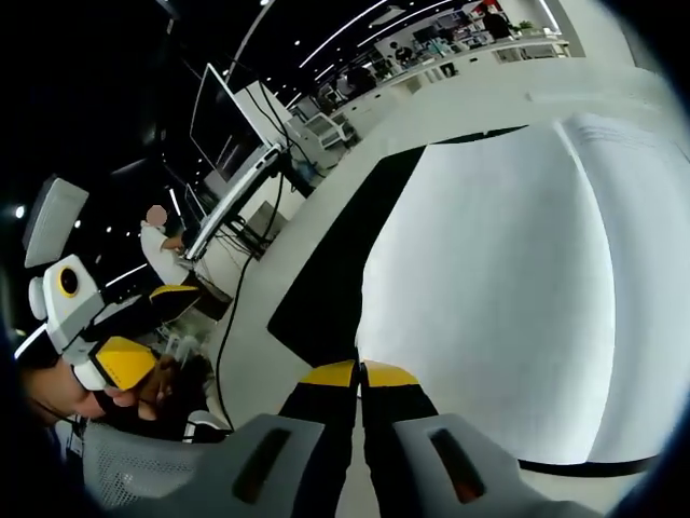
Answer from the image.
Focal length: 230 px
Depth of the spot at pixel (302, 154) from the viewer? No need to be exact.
132 inches
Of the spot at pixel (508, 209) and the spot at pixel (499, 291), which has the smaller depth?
The spot at pixel (499, 291)
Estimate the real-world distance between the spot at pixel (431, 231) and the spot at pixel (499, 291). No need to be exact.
3 inches
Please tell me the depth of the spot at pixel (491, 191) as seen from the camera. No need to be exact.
6 inches
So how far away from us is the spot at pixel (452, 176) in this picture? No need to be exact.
8 inches
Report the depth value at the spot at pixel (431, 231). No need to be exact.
7 inches
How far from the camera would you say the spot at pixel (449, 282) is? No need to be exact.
5 inches
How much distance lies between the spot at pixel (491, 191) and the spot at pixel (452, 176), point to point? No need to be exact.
2 inches
